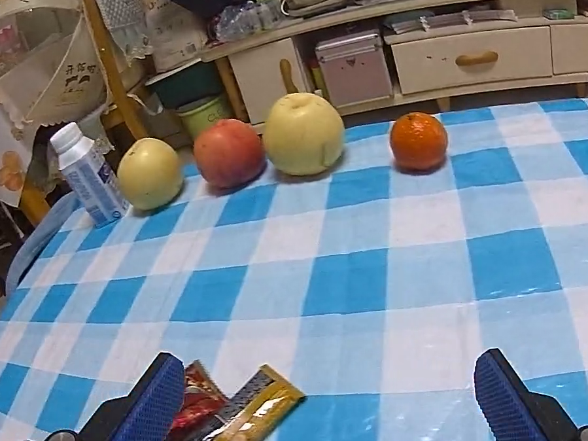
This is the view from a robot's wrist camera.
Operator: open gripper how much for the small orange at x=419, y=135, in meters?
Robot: 0.050
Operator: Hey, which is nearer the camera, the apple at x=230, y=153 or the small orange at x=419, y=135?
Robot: small orange
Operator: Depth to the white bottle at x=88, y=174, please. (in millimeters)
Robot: 412
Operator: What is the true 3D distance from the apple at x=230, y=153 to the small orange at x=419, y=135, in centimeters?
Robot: 18.6
